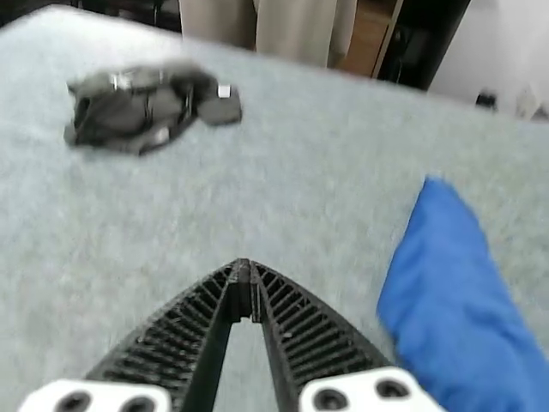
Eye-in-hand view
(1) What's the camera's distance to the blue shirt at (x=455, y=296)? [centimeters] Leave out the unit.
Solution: 28.3
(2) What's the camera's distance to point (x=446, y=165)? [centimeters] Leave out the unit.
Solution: 41.1
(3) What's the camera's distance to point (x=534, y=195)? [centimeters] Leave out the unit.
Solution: 38.5
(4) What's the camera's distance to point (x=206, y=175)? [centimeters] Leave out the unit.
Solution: 39.6
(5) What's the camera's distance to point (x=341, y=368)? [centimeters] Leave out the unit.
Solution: 8.2
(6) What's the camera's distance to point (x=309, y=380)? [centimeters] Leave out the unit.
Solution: 8.0
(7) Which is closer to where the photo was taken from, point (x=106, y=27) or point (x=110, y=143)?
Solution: point (x=110, y=143)
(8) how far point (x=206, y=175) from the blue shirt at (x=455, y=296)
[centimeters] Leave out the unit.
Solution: 24.6
